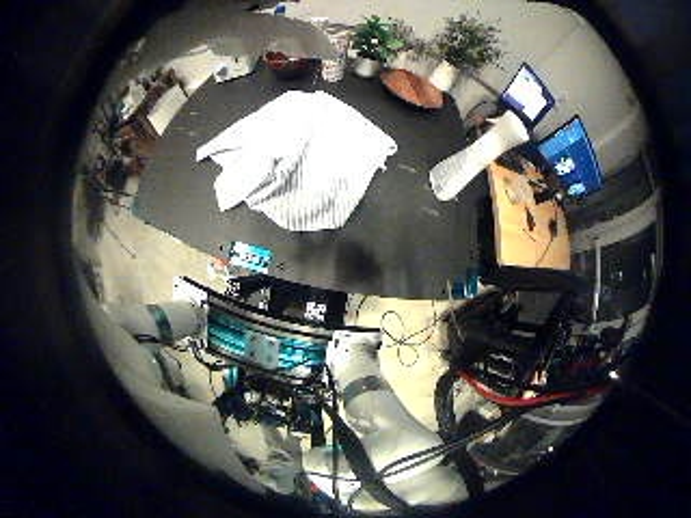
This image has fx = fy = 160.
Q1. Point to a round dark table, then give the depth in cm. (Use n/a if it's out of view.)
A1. column 411, row 227, 37.1 cm

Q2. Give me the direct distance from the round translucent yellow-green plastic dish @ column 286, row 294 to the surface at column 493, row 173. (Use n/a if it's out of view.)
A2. n/a

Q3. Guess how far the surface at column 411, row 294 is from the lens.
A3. It's roughly 33.1 cm from the lens.

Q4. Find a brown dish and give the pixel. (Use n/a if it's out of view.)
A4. column 413, row 87

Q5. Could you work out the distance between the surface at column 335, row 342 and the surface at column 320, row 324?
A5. Estimated: 5.7 cm.

